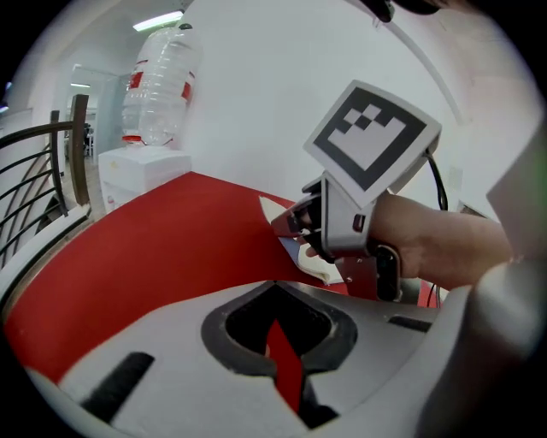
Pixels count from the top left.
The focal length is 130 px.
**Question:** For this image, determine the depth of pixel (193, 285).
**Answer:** 158 mm

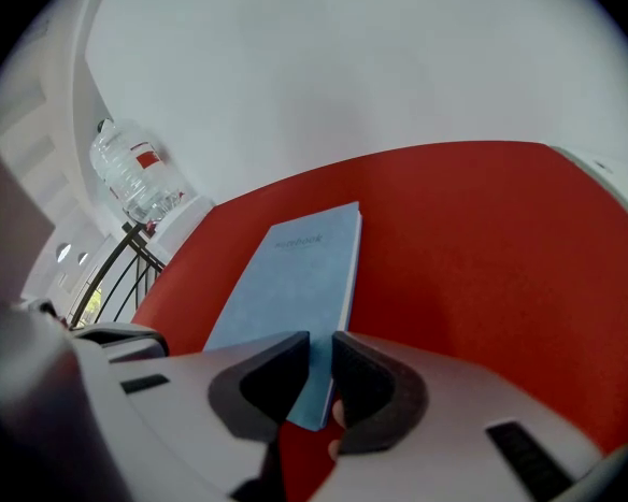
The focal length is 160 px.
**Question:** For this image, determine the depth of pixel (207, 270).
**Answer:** 295 mm

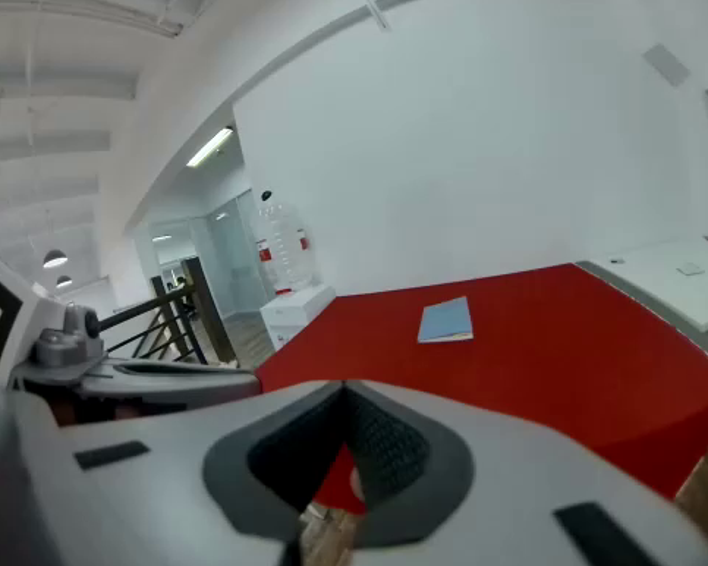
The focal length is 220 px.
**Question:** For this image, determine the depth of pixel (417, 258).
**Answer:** 1013 mm

